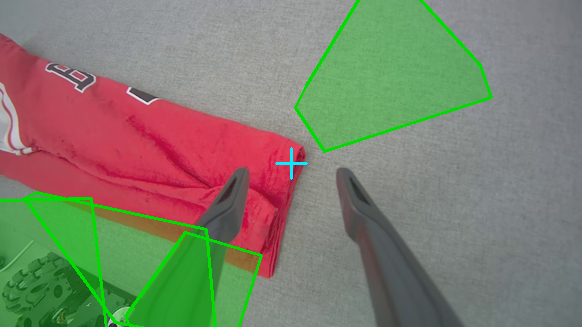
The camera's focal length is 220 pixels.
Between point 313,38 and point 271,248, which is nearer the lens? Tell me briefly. Depth-wise, of point 271,248 and point 313,38, the nearer is point 271,248.
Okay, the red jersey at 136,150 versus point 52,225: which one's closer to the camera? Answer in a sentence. Between the red jersey at 136,150 and point 52,225, the one that comes first in depth is the red jersey at 136,150.
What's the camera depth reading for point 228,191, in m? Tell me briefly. The camera is separated from point 228,191 by 0.090 m.
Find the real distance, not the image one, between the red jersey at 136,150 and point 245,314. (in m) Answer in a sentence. Going straight from the red jersey at 136,150 to point 245,314 covers 0.169 m.
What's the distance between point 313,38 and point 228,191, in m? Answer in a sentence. The vector from point 313,38 to point 228,191 has a length of 0.178 m.
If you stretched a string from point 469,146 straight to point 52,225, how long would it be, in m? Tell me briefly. Going straight from point 469,146 to point 52,225 covers 0.412 m.
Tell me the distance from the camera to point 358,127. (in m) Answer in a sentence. From where the picture was taken, point 358,127 is about 0.182 m away.
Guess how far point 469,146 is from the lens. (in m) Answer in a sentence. From where the picture was taken, point 469,146 is about 0.167 m away.
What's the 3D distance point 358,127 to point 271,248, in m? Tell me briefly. The distance separating point 358,127 and point 271,248 is roughly 0.119 m.
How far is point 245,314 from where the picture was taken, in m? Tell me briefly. Point 245,314 is at a depth of 0.178 m.
